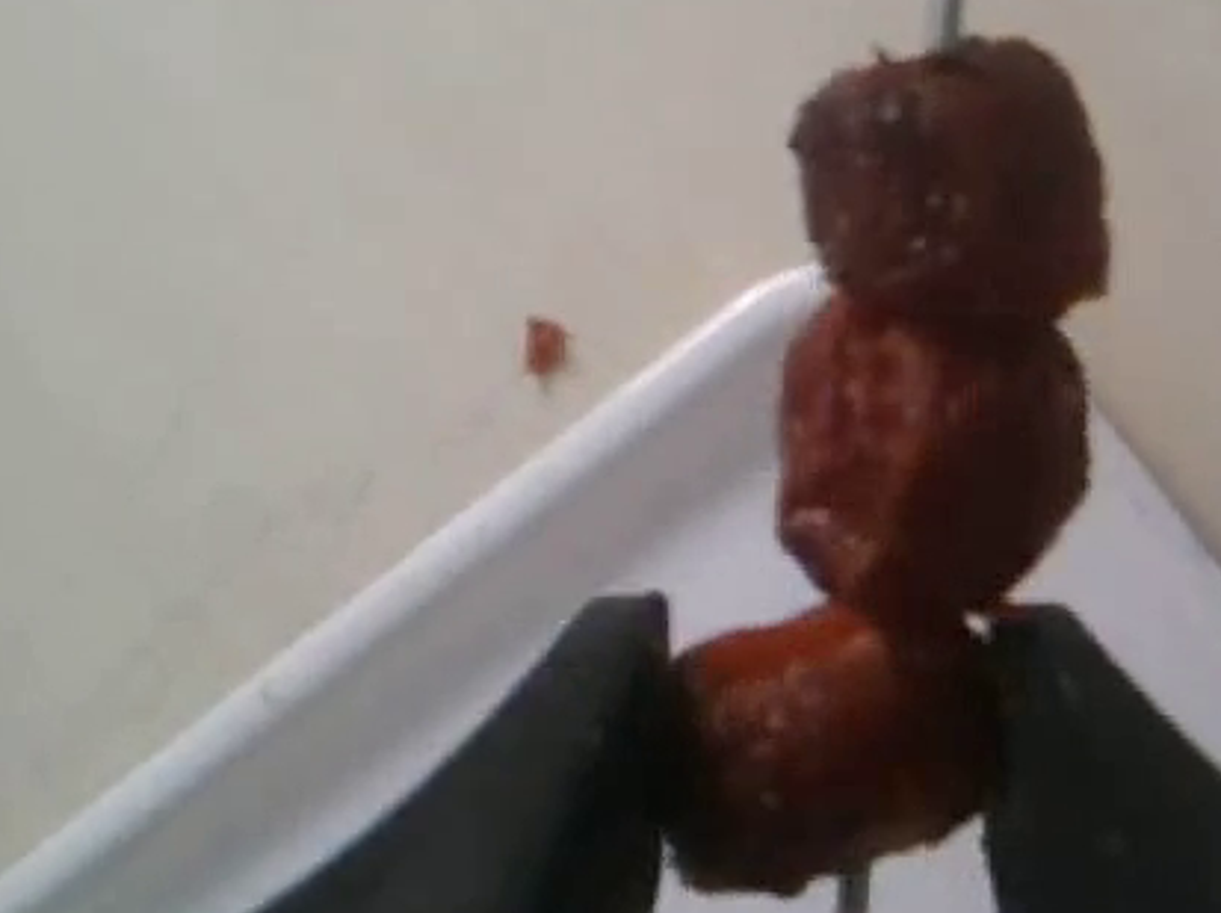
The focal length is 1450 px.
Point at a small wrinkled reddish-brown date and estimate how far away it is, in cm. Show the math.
Pixel: (835, 737)
Edge pixels: (675, 750), (997, 750)
Size in the image = 997 − 675 = 322 px
Physical size ≈ 2.4 cm
Distance from the camera = focal length × physical size ÷ size in the image = 1450 × 2.4 ÷ 322 = 10.8 cm
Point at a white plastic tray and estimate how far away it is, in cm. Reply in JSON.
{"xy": [648, 500], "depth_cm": 20.8}
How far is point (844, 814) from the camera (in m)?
0.103
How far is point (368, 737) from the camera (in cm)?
21.3
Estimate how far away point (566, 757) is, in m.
0.095
